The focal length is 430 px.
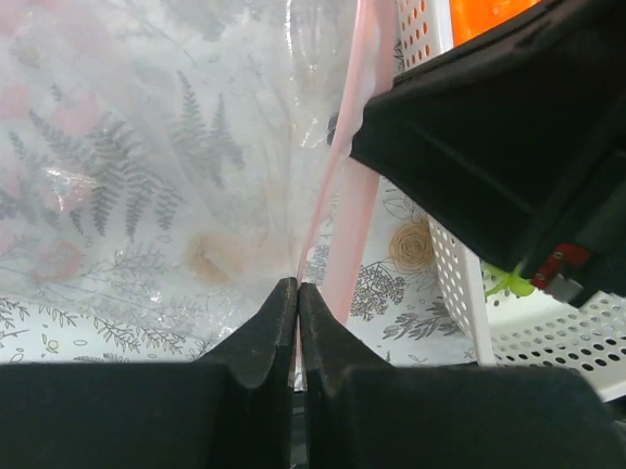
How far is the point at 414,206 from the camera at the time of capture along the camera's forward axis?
31.9cm

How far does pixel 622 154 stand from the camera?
94mm

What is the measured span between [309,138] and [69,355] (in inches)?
8.54

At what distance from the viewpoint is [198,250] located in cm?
28.4

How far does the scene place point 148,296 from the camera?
0.28 metres

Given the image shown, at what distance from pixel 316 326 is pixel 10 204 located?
239 millimetres

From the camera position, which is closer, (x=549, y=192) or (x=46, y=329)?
(x=549, y=192)

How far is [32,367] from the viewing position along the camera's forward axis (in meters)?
0.03

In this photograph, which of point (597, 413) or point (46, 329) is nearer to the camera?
point (597, 413)

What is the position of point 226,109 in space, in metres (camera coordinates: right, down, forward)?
(-0.055, -0.079, 0.269)

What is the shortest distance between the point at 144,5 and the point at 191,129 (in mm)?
74

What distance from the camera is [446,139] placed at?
125 mm

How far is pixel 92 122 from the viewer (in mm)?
251

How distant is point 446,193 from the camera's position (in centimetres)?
13.3

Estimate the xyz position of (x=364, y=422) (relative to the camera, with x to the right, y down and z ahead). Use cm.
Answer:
(0.4, 1.4, 3.1)

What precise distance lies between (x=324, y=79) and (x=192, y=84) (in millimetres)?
85

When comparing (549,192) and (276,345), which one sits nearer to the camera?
(276,345)

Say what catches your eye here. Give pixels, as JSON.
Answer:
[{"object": "clear zip-top bag", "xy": [125, 172]}]
